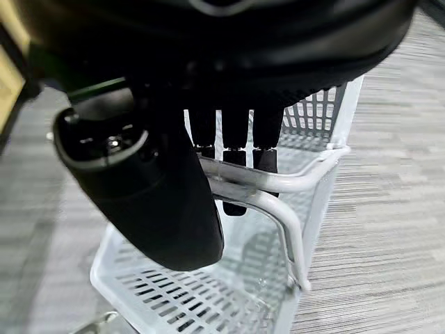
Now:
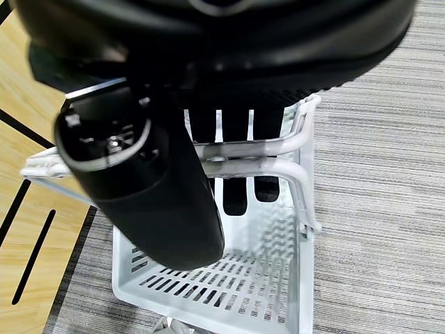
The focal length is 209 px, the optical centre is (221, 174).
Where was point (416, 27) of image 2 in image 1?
hidden
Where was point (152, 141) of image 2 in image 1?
on the gripper
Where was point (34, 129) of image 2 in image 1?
out of view
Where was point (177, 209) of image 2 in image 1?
on the gripper
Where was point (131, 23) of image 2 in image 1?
on the gripper
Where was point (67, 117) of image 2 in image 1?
on the gripper
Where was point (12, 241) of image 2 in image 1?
out of view
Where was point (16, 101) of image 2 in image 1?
out of view
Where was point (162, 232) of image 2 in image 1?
on the gripper
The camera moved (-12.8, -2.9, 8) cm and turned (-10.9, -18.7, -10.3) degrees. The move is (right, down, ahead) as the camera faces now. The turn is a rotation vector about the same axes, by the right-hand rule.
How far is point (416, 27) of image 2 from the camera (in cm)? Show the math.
In image 1: hidden, so can't triangulate
Depth by eye ≈ 81.2 cm
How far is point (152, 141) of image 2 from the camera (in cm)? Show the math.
In image 1: it moves with the camera, so can't triangulate
Depth by eye ≈ 5.1 cm
